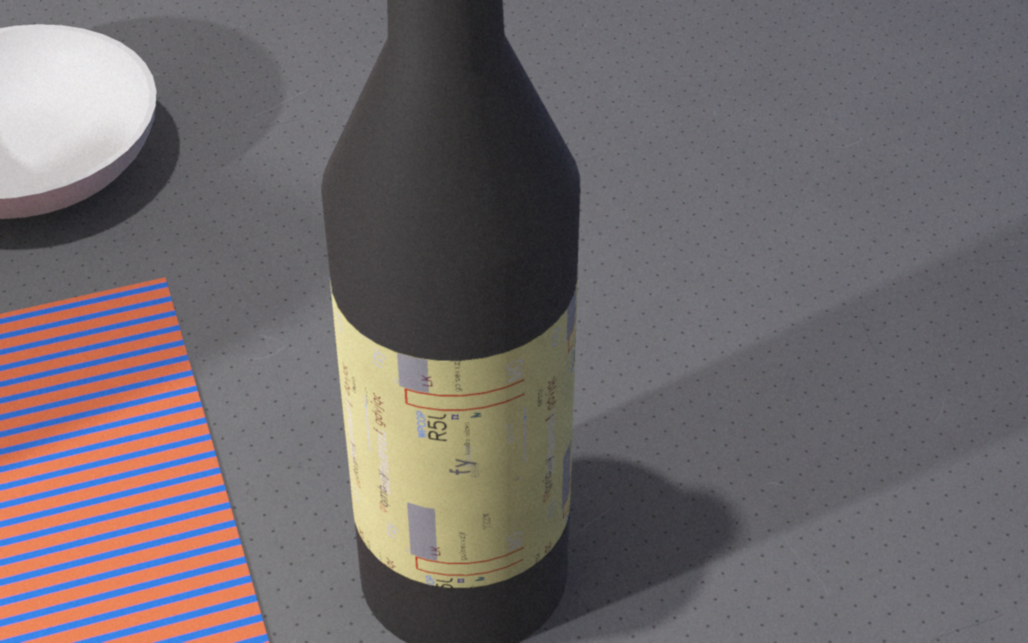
Q1. Between the point at (399, 625) and the point at (883, 186), which is at greater depth? Use a full sentence.
A1. Between the point at (399, 625) and the point at (883, 186), the object deeper in the scene is the point at (883, 186).

Q2. The point at (425, 604) to the point at (883, 186), how far (inches)? Roughly is fine. Use a full sentence.
A2. As the crow flies, the point at (425, 604) to the point at (883, 186) is 13 inches.

Q3. Does the camera see the point at (69, 164) from a shorter distance than the point at (344, 208)? Return a boolean.
A3. False

